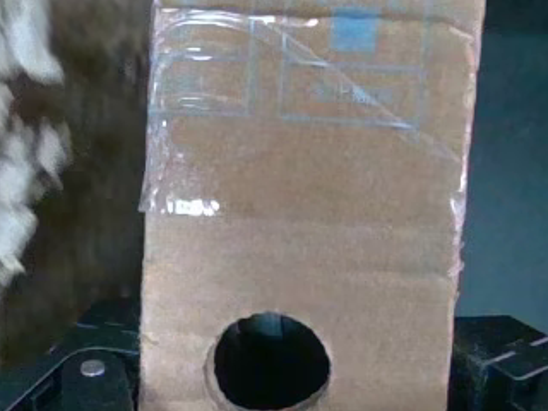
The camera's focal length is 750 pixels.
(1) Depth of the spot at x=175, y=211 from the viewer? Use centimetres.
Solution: Roughly 12 centimetres.
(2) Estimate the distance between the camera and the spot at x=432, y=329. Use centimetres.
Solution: About 12 centimetres.
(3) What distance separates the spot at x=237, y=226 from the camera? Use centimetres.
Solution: Around 12 centimetres.
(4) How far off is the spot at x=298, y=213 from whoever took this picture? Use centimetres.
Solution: Around 12 centimetres.
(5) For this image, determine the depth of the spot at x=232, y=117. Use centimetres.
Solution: Estimated at 12 centimetres.
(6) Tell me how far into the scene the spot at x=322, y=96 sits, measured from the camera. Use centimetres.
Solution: The spot at x=322, y=96 sits about 12 centimetres away.
